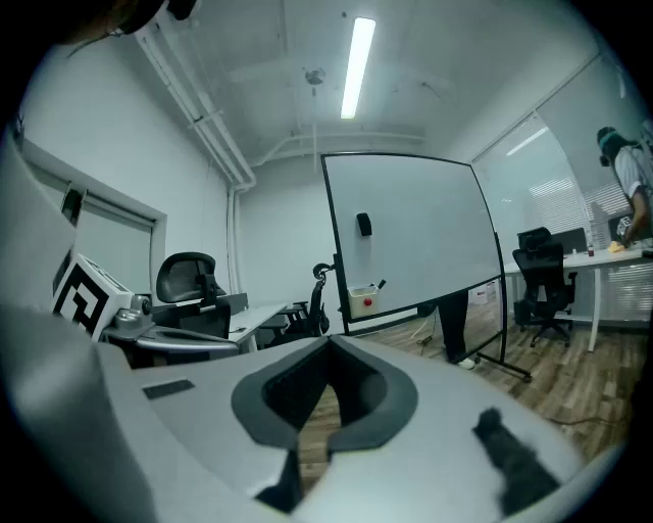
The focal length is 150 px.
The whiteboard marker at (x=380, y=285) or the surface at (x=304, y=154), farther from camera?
The surface at (x=304, y=154).
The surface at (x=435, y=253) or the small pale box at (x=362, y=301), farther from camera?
The surface at (x=435, y=253).
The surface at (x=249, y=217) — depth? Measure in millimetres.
Close to 2432 mm.
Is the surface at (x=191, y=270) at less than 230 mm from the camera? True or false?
false
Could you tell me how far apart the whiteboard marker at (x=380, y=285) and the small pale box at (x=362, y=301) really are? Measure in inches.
My estimate is 3.8 in.
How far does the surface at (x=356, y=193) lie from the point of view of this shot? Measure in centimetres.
The surface at (x=356, y=193) sits about 75.4 cm away.
